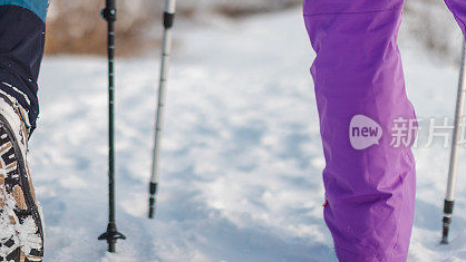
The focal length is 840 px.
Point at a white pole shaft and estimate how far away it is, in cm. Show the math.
Pixel: (455, 143)
Endpoints: (444, 241), (464, 42)
Size in pixels = √((464 − 444)² + (241 − 42)²) = 200 px
Real size ≈ 40.2 cm
Depth = focal length × real size / size in pixels = 840 × 40.2 / 200 = 168.8 cm
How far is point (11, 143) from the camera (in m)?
1.297
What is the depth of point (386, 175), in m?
1.399
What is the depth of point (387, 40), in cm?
137.4
